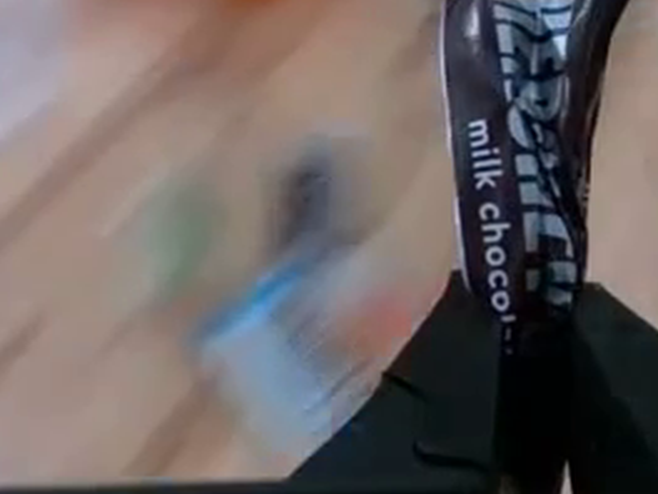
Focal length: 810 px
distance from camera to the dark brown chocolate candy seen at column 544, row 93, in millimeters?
94 millimeters.
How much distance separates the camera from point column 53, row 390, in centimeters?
28.3 centimeters.
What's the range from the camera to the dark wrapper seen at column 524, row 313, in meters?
0.091 meters.
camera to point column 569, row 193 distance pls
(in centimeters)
9.3 centimeters.
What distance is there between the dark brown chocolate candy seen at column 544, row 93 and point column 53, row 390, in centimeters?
22.9 centimeters.
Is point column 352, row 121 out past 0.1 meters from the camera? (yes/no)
Yes.
